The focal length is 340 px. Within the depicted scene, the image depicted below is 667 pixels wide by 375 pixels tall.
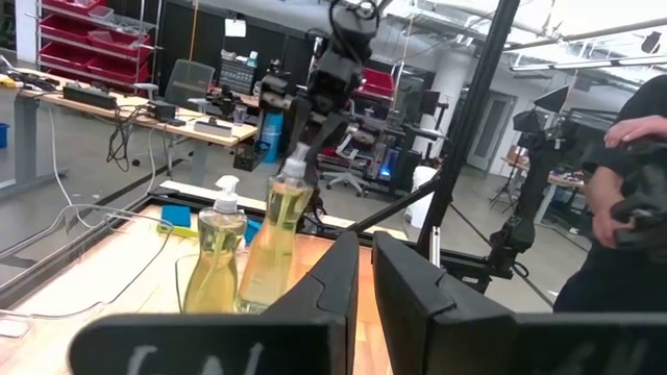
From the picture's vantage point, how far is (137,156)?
352.1 cm

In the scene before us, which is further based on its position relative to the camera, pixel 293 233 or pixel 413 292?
pixel 293 233

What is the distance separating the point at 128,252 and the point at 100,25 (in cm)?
467.2

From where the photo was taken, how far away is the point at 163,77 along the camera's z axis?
177.03 inches

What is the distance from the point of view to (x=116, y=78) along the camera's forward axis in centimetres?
424.1

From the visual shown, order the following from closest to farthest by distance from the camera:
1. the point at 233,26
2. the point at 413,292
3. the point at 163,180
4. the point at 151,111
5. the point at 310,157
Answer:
the point at 413,292
the point at 310,157
the point at 151,111
the point at 163,180
the point at 233,26

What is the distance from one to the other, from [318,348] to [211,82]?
12.747 ft

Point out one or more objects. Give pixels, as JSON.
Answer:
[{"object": "person", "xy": [625, 188]}]

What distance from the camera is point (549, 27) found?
445.9cm

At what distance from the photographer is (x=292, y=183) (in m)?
0.430

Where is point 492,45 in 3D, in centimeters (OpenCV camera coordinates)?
(36.4, -33.9, 78.0)

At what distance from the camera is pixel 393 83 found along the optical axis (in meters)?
4.604

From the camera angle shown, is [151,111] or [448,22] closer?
[151,111]

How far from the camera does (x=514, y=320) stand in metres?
0.037

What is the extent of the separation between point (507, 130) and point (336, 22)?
569.4 cm

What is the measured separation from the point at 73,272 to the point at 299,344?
2.243 ft

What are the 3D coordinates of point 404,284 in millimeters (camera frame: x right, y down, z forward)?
(15, 20, 73)

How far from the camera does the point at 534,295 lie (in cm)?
285.5
